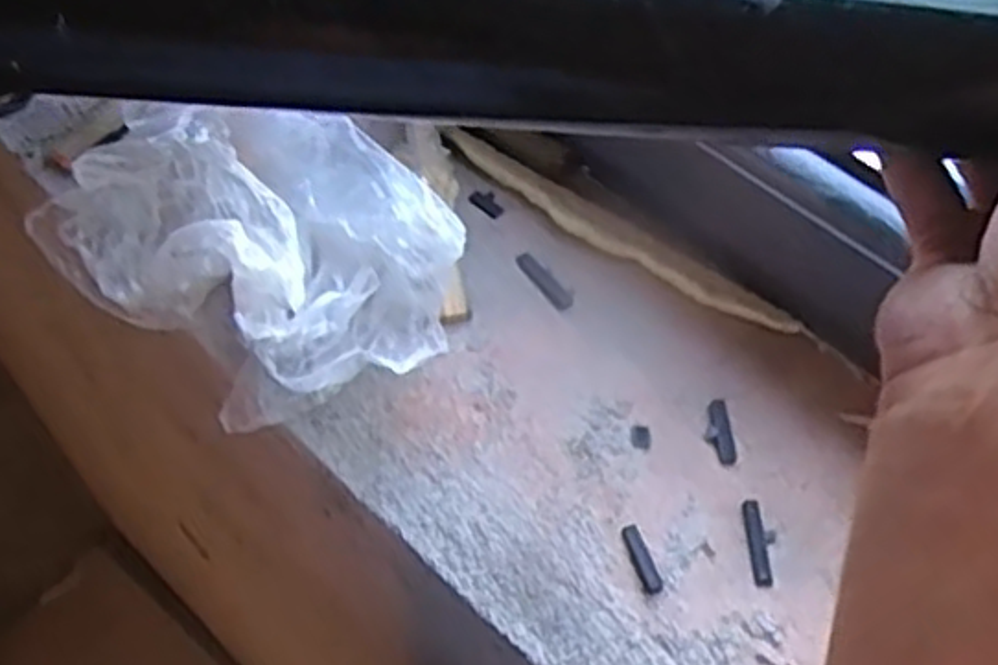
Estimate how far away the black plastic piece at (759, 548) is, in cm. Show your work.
Edge pixels: (751, 499), (768, 588)
Real span ≈ 4.4 cm
Apparent span = √((768 − 751)² + (588 − 499)²) = 91 px
Focal length ≈ 1050 px
Depth = focal length × real span ÷ apparent span = 1050 × 4.4 ÷ 91 = 50.8 cm
